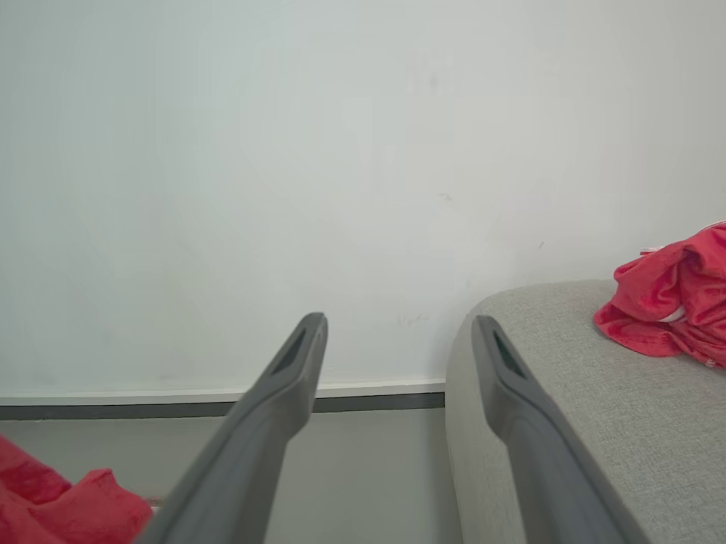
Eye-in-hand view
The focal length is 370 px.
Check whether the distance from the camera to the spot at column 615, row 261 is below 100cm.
yes

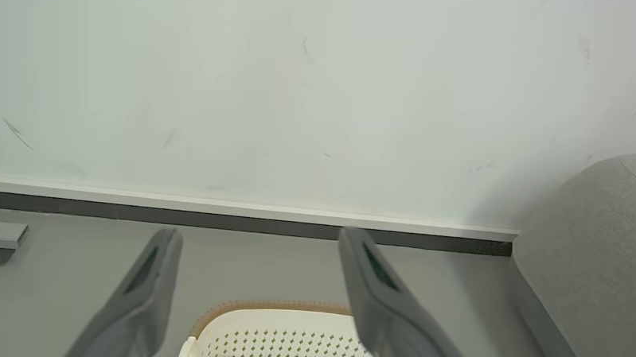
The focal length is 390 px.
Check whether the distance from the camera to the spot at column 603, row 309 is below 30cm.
no

